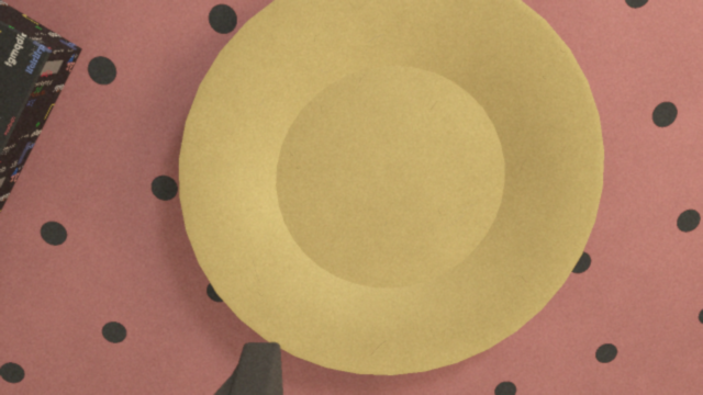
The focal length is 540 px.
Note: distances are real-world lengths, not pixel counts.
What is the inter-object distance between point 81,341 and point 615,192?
0.284 m

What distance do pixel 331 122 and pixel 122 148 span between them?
99mm

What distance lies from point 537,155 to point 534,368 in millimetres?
124

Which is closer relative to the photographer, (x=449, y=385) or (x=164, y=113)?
(x=164, y=113)

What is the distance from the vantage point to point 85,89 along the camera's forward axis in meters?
0.246

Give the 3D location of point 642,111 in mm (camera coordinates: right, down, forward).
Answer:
(141, -42, 263)

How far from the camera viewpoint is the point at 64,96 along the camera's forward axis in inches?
9.69

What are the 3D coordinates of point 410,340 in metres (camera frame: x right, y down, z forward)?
(0.030, 0.073, 0.277)

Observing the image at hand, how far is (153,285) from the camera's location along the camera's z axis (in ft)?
0.902

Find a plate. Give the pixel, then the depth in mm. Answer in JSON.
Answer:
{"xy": [391, 177], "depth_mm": 261}

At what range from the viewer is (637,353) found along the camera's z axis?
30.3 cm

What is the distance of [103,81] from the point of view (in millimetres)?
245

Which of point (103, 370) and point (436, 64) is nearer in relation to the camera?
point (436, 64)

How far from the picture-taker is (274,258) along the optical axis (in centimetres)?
26.5

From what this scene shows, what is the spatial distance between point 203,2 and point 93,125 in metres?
0.076

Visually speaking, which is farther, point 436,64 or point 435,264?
point 435,264

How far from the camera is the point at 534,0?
9.66 inches

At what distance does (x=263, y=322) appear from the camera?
0.265 meters
